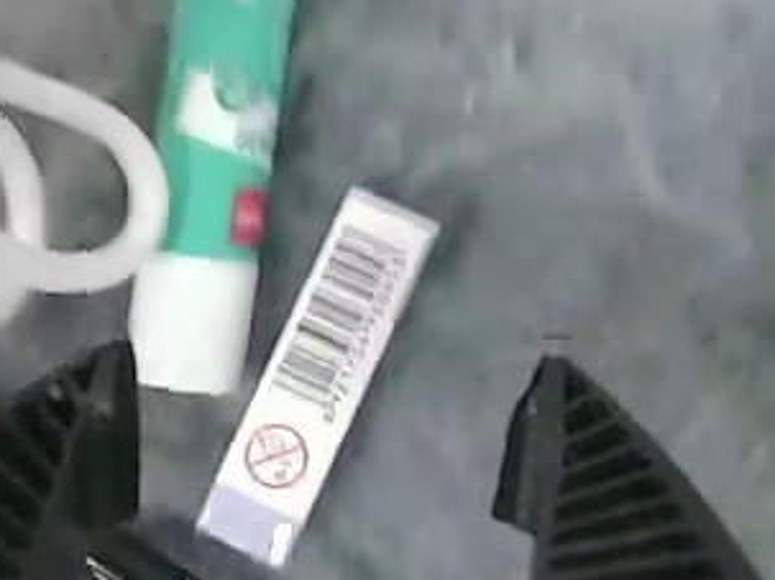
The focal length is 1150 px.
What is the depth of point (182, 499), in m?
0.19
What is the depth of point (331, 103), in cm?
19.5
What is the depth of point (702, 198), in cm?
18.7
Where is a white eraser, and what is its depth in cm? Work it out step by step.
Pixel: (354, 297)
Edge pixels: (239, 549), (395, 204)
Size in the image = sqrt((395 - 239)^2 + (549 - 204)^2) = 379 px
True size ≈ 5.8 cm
Depth = focal length * true size / size in the image = 1150 * 5.8 / 379 = 17.6 cm
